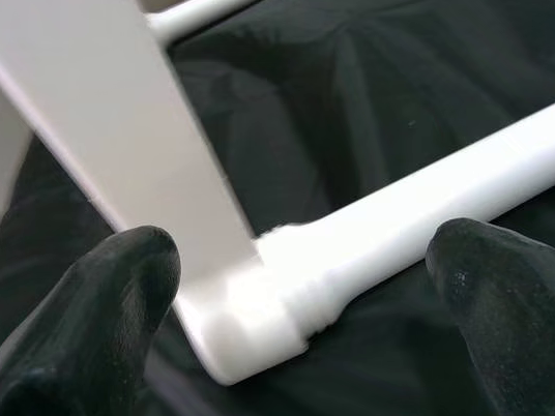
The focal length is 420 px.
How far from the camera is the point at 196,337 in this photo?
0.464 feet

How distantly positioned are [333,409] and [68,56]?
0.13m

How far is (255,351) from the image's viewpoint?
14.1 cm

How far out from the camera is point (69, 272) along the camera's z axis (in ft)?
0.23

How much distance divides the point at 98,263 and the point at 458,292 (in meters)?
0.07

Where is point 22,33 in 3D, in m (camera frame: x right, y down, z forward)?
(-0.054, -0.037, 0.089)

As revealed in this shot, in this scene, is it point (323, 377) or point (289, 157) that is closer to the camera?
point (323, 377)

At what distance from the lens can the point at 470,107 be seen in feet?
0.78

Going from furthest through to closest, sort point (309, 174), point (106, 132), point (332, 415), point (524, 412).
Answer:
point (309, 174), point (332, 415), point (106, 132), point (524, 412)

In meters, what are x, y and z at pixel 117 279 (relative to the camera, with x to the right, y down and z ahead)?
(-0.027, 0.012, 0.070)

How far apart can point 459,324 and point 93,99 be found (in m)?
0.10

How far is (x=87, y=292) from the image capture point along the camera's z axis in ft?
0.21

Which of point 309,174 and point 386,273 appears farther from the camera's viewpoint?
point 309,174

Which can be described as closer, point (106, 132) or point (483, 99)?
point (106, 132)

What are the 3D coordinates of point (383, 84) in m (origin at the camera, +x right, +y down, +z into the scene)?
(0.071, -0.083, 0.285)

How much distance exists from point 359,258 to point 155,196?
76mm

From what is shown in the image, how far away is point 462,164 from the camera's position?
17.2 cm

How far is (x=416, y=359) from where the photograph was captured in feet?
0.46

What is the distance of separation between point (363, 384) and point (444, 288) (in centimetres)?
6.2

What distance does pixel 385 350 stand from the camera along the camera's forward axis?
147mm

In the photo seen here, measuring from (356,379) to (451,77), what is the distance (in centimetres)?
20.3

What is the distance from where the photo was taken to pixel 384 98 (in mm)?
271

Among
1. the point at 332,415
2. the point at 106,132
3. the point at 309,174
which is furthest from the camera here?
the point at 309,174
